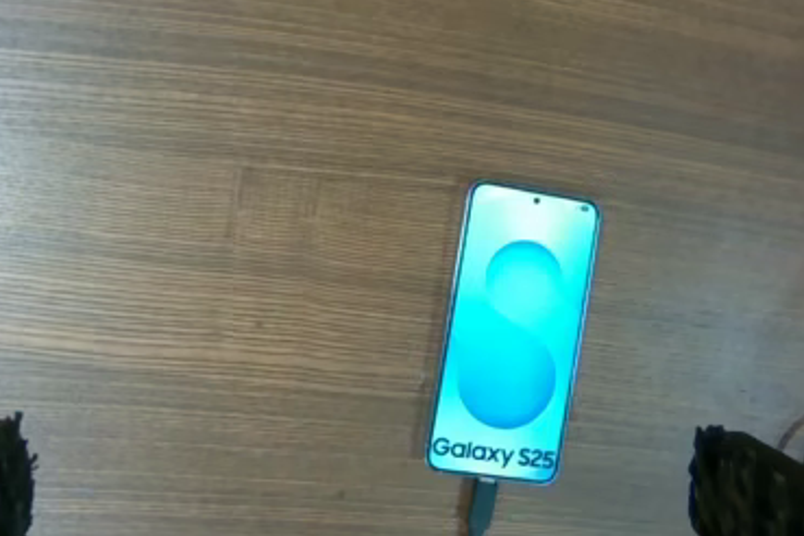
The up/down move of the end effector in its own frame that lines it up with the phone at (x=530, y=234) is 93mm down.
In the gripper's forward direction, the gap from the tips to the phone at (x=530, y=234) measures 245mm.
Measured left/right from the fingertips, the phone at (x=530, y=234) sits 79mm right.
